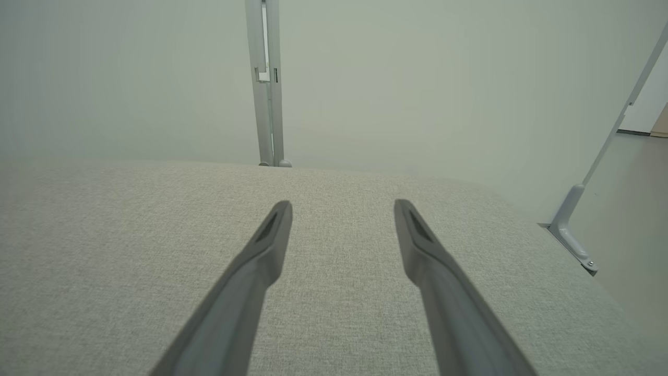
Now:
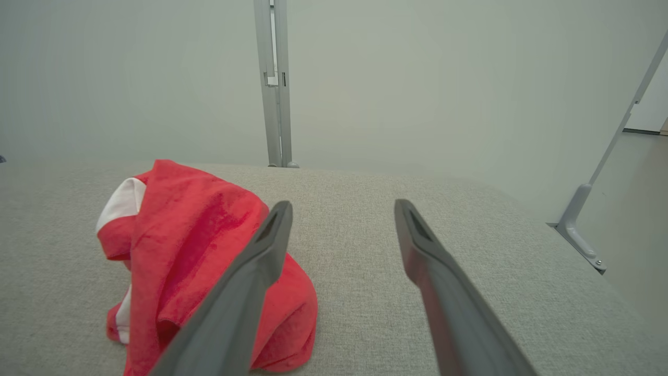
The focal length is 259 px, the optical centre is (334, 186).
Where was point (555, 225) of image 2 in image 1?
[547, 226]
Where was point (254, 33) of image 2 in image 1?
[245, 27]
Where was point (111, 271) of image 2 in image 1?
[85, 278]
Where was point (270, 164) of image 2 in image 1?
[261, 162]
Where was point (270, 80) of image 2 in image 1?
[261, 76]
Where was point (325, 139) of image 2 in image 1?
[318, 137]
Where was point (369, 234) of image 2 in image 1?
[360, 238]
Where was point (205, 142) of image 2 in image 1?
[194, 139]
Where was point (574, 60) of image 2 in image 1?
[569, 61]
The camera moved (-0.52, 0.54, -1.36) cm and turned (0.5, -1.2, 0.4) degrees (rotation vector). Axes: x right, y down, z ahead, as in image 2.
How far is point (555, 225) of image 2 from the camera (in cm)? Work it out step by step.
Match in image 1: (547, 226)
Lens distortion: small
Corrected for the turn = (547, 226) rotated by (-0.5, 1.2, -0.4) degrees = (557, 228)
Shift in y = 228 - 225 = 3 px, too small to triangulate
Depth ~ 88.2 cm
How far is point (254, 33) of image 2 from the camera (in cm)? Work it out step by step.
Match in image 1: (245, 27)
Lens distortion: small
Corrected for the turn = (245, 27) rotated by (-0.5, 1.2, -0.4) degrees = (250, 32)
Shift in x = 250 - 254 = -4 px, too small to triangulate
Depth ~ 64.1 cm
